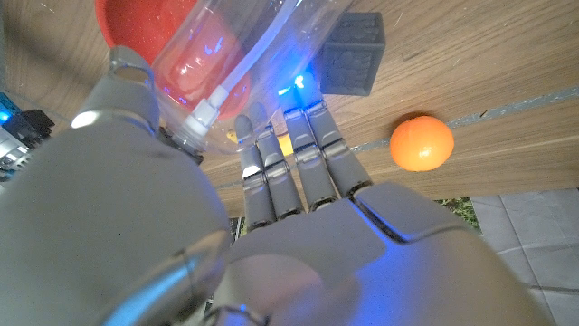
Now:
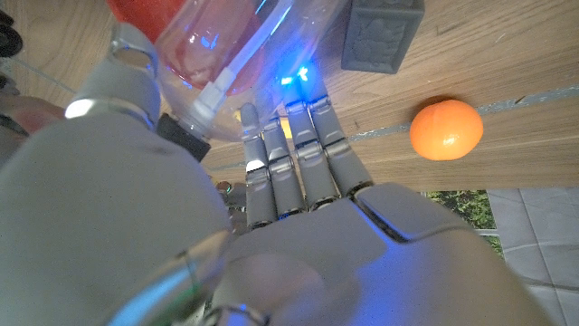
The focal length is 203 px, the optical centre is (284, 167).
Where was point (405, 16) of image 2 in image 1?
[370, 48]
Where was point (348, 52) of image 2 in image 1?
[325, 79]
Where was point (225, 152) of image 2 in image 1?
[218, 173]
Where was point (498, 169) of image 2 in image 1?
[476, 177]
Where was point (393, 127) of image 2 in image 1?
[374, 142]
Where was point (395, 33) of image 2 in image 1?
[363, 62]
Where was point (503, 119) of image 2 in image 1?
[472, 130]
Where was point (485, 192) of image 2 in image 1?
[469, 199]
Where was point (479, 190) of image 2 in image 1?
[464, 198]
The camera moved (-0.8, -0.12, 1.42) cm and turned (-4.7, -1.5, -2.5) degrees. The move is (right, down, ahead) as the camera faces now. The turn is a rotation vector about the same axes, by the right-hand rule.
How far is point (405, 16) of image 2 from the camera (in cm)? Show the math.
Same point in image 1: (370, 48)
Lens distortion: small, but non-square pixels can throw off triangulation
Depth by eye ≈ 15.9 cm
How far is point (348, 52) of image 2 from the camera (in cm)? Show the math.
Same point in image 1: (325, 79)
Lens distortion: small, but non-square pixels can throw off triangulation
Depth by eye ≈ 19.6 cm
